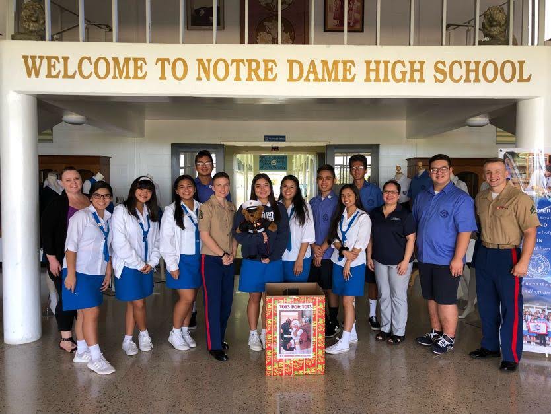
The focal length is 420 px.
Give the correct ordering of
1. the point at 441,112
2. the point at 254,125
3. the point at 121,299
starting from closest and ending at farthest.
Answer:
the point at 121,299, the point at 441,112, the point at 254,125

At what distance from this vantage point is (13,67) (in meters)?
3.74

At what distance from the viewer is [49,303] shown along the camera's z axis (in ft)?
15.5

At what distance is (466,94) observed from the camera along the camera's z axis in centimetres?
384

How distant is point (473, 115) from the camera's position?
17.1ft

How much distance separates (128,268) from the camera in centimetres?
342

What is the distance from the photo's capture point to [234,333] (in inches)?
165

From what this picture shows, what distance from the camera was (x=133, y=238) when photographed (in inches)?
135

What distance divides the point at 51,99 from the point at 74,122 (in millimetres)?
1019

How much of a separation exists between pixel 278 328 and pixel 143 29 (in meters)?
5.55

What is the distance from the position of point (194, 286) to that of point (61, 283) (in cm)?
117

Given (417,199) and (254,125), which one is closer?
(417,199)

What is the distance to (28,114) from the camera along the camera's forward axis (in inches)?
152

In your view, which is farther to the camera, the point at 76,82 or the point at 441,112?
the point at 441,112

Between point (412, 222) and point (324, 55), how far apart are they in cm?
169

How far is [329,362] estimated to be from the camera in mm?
3516

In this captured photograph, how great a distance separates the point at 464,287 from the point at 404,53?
323cm

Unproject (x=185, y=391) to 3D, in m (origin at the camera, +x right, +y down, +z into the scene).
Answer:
(-0.65, 1.33, 3.01)

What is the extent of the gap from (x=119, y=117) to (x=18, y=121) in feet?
8.59

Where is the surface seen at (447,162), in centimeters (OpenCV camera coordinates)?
(146, -37, 355)

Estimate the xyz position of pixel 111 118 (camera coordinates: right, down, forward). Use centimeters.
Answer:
(-236, -127, 603)

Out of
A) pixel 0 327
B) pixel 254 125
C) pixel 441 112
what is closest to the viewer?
pixel 0 327
